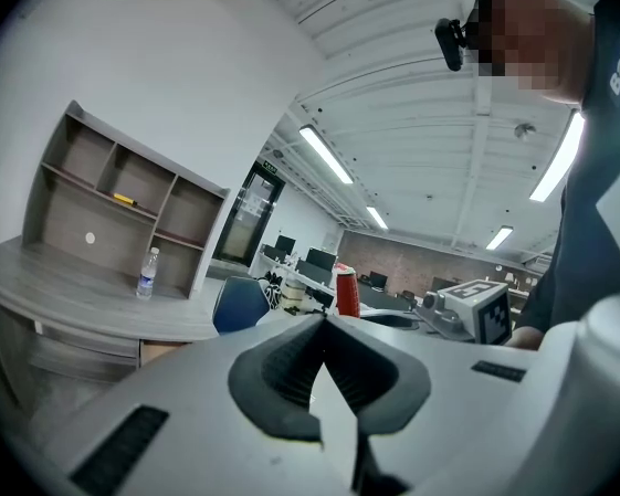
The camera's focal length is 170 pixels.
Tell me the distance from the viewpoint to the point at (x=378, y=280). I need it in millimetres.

Estimated at 4485 millimetres.

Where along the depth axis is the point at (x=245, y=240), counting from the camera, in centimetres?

The camera is 382.4 centimetres from the point at (x=245, y=240).

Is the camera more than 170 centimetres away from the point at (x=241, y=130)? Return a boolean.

False

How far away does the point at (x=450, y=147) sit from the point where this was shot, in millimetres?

Roughly 1414 millimetres from the viewpoint.

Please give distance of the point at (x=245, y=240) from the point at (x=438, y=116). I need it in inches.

~160.4 inches

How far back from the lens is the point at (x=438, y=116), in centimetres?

The point at (x=438, y=116) sits about 114.1 centimetres away.

